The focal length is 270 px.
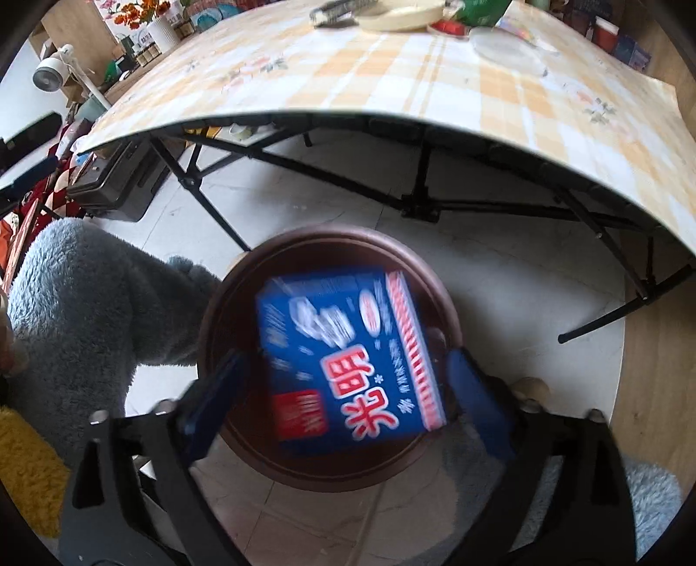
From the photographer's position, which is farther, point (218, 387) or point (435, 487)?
point (435, 487)

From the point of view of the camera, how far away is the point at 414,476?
0.458 m

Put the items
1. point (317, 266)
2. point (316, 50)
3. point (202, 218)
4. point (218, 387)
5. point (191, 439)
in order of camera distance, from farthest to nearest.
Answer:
point (202, 218) > point (317, 266) > point (316, 50) > point (218, 387) > point (191, 439)

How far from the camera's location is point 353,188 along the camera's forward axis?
289 mm

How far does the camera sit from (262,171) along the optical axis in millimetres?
788

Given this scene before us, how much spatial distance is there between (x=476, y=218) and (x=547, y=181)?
576 mm

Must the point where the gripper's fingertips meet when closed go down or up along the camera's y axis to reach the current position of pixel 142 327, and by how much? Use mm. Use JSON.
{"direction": "down", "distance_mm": 23}

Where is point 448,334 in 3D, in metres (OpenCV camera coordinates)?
(0.086, 0.048, 0.217)

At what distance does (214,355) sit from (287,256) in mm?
135

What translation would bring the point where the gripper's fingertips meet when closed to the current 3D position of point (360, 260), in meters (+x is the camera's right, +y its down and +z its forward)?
(0.012, -0.057, 0.158)

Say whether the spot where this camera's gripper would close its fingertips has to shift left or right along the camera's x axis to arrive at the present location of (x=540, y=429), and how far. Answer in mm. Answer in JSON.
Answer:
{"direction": "right", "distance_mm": 56}

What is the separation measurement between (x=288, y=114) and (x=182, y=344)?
0.350 m

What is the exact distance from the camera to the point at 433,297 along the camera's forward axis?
23.3cm

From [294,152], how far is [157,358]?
73.2 centimetres

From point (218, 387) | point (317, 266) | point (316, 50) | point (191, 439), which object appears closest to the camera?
point (191, 439)

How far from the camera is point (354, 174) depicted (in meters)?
0.720

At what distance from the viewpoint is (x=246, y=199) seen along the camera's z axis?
2.471 ft

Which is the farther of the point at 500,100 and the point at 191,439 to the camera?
the point at 500,100

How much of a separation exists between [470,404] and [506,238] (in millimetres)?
626

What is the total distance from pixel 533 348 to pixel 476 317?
0.545 ft

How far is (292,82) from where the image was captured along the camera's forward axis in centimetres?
13.5

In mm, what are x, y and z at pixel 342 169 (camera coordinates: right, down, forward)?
(-18, -318, 734)

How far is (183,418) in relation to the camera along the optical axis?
0.063 meters

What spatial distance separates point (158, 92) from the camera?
0.207 metres

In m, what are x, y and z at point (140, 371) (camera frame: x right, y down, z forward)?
(-0.665, 0.296, 0.628)

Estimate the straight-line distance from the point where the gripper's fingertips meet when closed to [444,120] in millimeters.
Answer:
121

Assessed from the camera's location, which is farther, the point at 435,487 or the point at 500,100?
the point at 435,487
